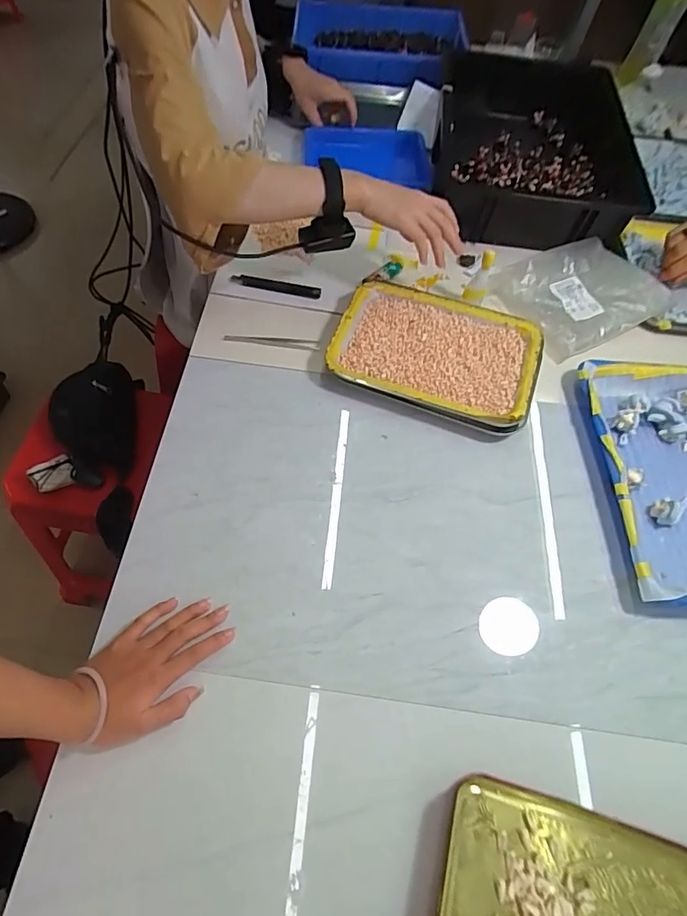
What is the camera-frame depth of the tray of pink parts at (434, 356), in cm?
63.0
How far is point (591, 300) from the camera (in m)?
0.661
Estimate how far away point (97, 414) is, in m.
0.827
